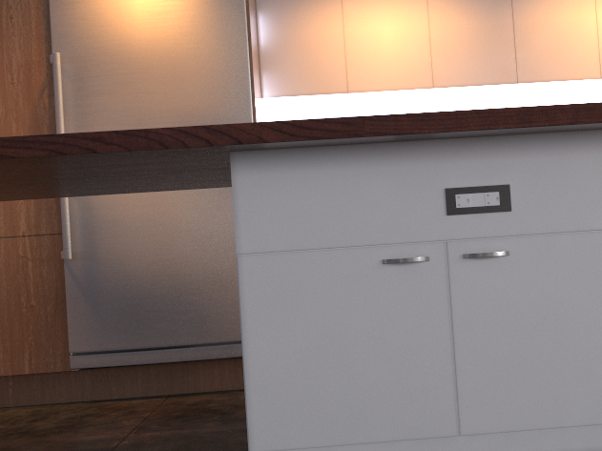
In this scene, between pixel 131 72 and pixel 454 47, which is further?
pixel 454 47

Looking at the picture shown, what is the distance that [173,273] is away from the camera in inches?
163

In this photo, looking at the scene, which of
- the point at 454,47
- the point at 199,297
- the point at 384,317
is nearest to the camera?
the point at 384,317

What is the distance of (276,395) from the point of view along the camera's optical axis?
2.07 metres

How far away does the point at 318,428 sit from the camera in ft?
6.77

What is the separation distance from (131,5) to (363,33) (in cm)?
131

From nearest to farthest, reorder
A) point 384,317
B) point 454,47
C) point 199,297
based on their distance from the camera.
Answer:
point 384,317 < point 199,297 < point 454,47

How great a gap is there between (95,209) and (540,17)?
2669 mm

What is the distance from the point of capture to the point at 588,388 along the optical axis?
2051mm

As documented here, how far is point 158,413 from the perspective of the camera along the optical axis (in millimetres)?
3732

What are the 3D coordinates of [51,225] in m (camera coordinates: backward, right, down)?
(-4.22, -1.21, 0.00)

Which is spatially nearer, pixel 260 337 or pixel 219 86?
pixel 260 337

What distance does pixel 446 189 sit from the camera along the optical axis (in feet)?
6.80

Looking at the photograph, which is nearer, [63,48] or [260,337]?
[260,337]

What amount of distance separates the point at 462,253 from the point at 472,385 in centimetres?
33

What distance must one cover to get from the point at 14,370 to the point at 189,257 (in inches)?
39.5

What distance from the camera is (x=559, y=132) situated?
6.81 ft

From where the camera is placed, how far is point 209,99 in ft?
13.7

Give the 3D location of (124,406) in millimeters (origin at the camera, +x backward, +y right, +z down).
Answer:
(-3985, -812, 839)

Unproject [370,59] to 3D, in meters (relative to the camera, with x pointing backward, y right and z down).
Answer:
(-4.76, 0.39, -0.94)

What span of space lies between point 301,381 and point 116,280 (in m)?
2.26

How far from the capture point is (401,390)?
206 cm

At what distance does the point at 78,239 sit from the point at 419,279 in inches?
98.5
